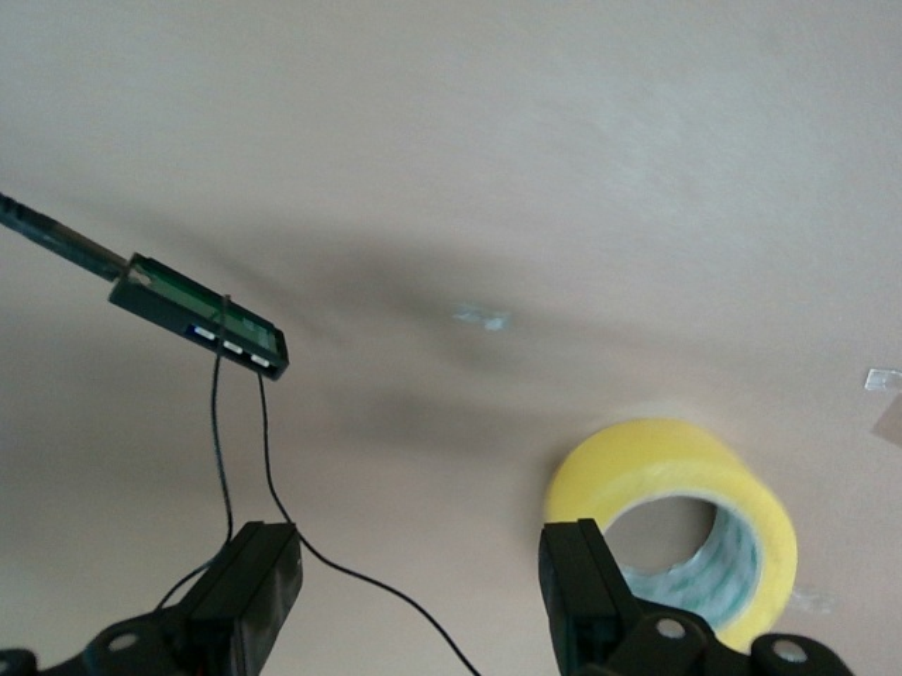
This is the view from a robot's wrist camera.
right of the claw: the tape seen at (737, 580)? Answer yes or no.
yes
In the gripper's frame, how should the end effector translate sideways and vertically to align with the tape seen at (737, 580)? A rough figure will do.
right by 16 centimeters, then down by 7 centimeters
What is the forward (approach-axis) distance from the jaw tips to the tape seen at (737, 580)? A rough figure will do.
11 centimeters
